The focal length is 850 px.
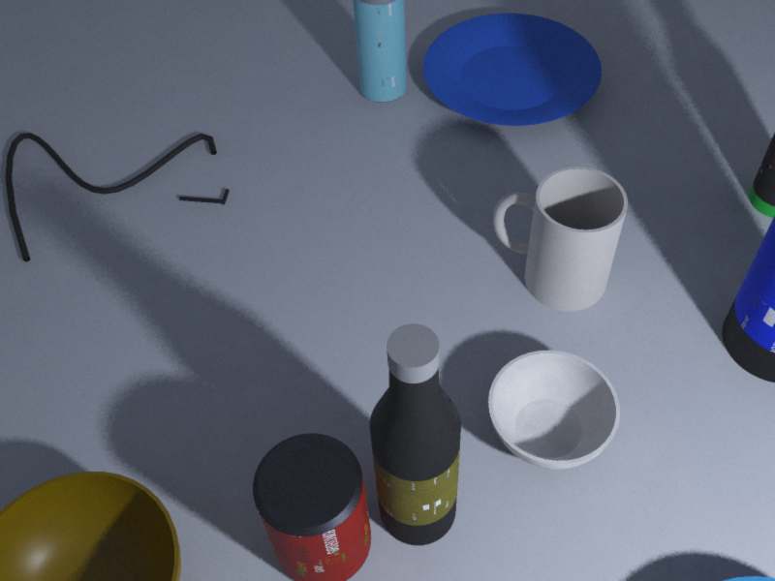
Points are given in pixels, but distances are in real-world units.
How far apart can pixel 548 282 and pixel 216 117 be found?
435 mm

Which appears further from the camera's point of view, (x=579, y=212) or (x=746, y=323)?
(x=579, y=212)

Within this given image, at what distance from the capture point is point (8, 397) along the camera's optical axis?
74.2 cm

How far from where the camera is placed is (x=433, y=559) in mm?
641

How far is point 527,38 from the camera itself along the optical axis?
100.5 centimetres

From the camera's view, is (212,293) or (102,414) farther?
(212,293)

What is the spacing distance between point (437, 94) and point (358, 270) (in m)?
0.246

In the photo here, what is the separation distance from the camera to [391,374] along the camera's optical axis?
19.46 inches

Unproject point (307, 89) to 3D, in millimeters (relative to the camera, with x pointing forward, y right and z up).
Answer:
(978, -92, 232)

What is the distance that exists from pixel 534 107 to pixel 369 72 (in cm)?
18.6

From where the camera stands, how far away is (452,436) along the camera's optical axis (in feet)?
1.776

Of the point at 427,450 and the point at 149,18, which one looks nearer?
the point at 427,450

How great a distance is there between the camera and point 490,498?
66.8 cm

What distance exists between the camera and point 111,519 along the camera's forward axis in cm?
64.9

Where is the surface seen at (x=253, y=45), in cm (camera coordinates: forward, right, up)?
(103.3, -16.3, 29.9)

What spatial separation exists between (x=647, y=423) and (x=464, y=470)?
0.158m

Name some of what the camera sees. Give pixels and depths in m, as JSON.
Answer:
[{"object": "can", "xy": [314, 507], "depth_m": 0.553}, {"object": "hex key", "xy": [206, 199], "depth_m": 0.872}]

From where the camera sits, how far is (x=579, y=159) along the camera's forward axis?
0.892 meters
